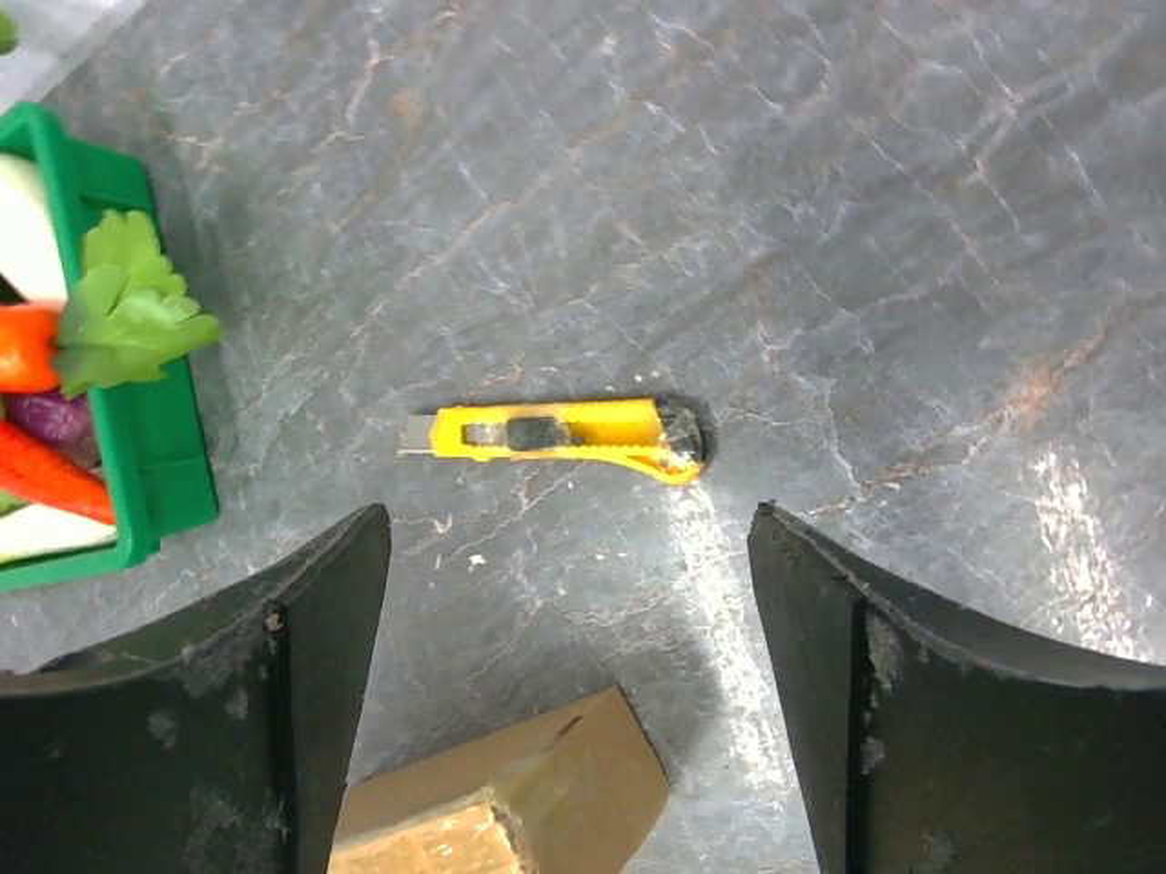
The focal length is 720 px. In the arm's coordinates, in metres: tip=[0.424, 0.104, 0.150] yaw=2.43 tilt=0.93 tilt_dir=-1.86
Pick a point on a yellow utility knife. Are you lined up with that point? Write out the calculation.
Yellow utility knife: at (645, 436)
Where the gripper would land if lowered vertically: (743, 464)
Gap right in the image ~ -0.036 m
Gap up in the image ~ 0.011 m
Image right, in the arm's axes = (cos(yaw), sin(yaw)) = (cos(2.43), sin(2.43)) = (-0.757, 0.653)
Image up, in the arm's axes = (-sin(yaw), cos(yaw)) = (-0.653, -0.757)
Move = gap right * image right + gap up * image up = -0.036 * (-0.757, 0.653) + 0.011 * (-0.653, -0.757) = (0.020, -0.032) m
Target = tip + move = (0.424, 0.104) + (0.020, -0.032) = (0.444, 0.072) m
Length of the move = sqrt(0.020**2 + (-0.032)**2) = 0.038 m
Lined up (within 0.02 m)? 0.038 >= 0.02, so no
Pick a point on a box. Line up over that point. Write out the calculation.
Box: at (560, 792)
Where the gripper would land if lowered vertically: (743, 464)
Gap right in the image ~ -0.045 m
Gap up in the image ~ -0.109 m
Image right, in the arm's axes = (cos(yaw), sin(yaw)) = (cos(2.43), sin(2.43)) = (-0.757, 0.653)
Image up, in the arm's axes = (-sin(yaw), cos(yaw)) = (-0.653, -0.757)
Move = gap right * image right + gap up * image up = -0.045 * (-0.757, 0.653) + (-0.109) * (-0.653, -0.757) = (0.105, 0.053) m
Target = tip + move = (0.424, 0.104) + (0.105, 0.053) = (0.529, 0.157) m
Length of the move = sqrt(0.105**2 + 0.053**2) = 0.118 m
Lined up to begin with (within 0.02 m)? 0.118 >= 0.02, so no
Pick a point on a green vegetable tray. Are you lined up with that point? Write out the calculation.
Green vegetable tray: at (148, 426)
Where the gripper would land if lowered vertically: (743, 464)
Gap right in the image ~ -0.310 m
Gap up in the image ~ 0.012 m
Image right, in the arm's axes = (cos(yaw), sin(yaw)) = (cos(2.43), sin(2.43)) = (-0.757, 0.653)
Image up, in the arm's axes = (-sin(yaw), cos(yaw)) = (-0.653, -0.757)
Move = gap right * image right + gap up * image up = -0.310 * (-0.757, 0.653) + 0.012 * (-0.653, -0.757) = (0.227, -0.212) m
Target = tip + move = (0.424, 0.104) + (0.227, -0.212) = (0.651, -0.108) m
Length of the move = sqrt(0.227**2 + (-0.212)**2) = 0.311 m
Lined up (within 0.02 m)? 0.311 >= 0.02, so no
